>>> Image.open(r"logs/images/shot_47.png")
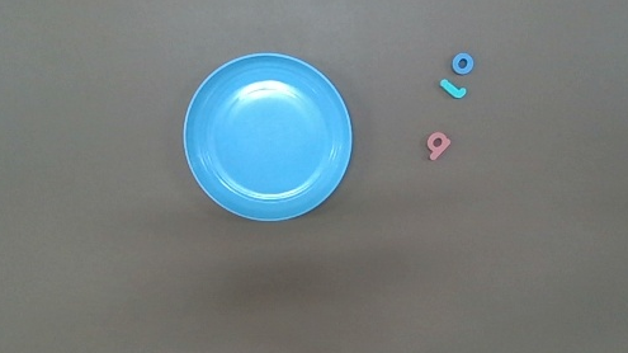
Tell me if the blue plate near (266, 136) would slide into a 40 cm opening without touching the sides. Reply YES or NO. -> YES
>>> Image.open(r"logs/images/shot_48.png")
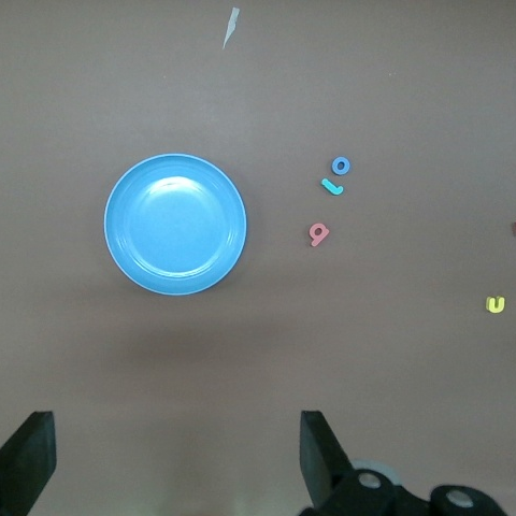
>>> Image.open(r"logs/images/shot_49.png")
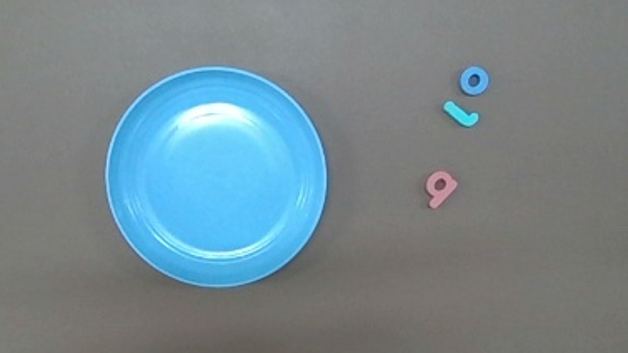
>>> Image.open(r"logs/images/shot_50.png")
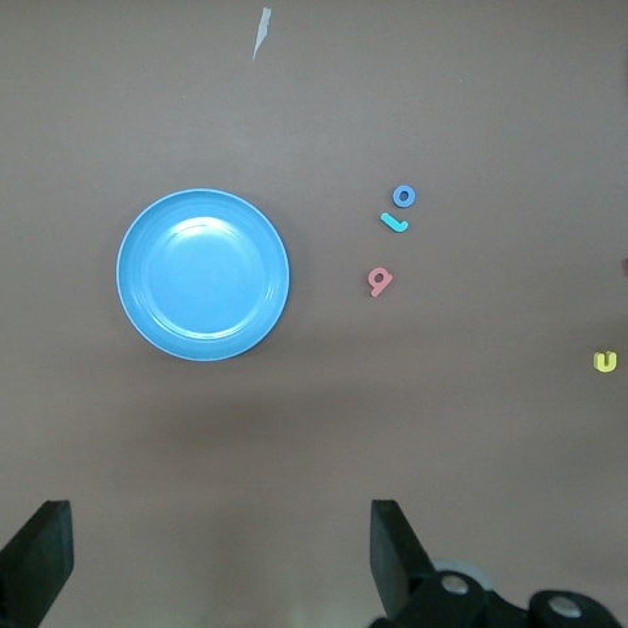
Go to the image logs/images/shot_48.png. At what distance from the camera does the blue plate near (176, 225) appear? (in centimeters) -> 60.0 cm
